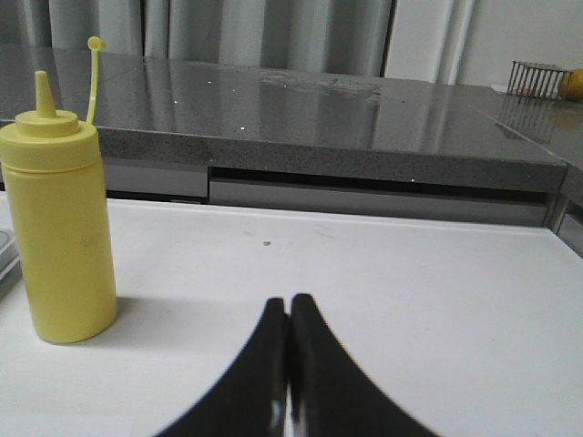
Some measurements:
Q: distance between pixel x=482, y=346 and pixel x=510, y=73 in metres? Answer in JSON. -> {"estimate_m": 0.939}
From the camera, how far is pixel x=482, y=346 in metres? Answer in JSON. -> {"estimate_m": 0.387}
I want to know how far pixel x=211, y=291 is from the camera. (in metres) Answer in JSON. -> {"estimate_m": 0.429}
